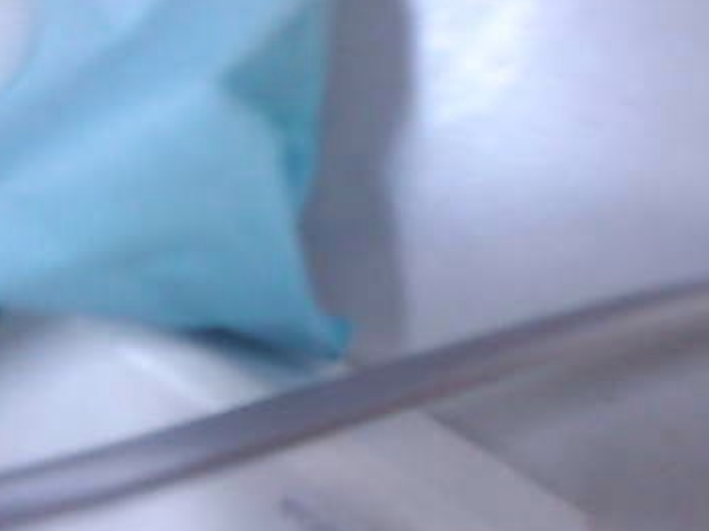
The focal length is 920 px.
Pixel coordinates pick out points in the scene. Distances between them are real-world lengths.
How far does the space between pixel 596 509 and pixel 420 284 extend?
37 mm

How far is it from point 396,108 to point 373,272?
0.073 feet

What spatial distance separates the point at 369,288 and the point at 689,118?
0.151 feet

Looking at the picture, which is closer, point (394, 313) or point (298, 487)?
point (298, 487)

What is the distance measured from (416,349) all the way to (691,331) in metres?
0.035

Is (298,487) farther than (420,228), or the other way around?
(420,228)

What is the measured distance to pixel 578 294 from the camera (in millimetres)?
119

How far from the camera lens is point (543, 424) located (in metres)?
0.121

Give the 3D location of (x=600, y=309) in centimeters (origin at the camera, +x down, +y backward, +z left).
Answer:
(0.6, -11.8, -3.2)

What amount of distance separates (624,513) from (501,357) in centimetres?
2.6

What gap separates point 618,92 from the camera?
0.381ft

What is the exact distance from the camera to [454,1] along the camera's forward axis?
0.393 feet

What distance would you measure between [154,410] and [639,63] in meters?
0.072

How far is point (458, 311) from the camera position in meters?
0.122

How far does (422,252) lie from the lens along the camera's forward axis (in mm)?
123

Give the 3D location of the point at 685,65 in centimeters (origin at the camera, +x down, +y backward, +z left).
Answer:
(-2.5, -11.4, -4.1)

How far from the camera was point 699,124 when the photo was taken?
11.4 cm

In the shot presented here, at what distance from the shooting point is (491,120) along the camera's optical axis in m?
0.120

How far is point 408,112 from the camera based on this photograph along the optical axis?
122mm

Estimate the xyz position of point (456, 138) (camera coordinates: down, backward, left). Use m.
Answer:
(-0.017, -0.121, -0.013)

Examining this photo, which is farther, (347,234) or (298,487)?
(347,234)
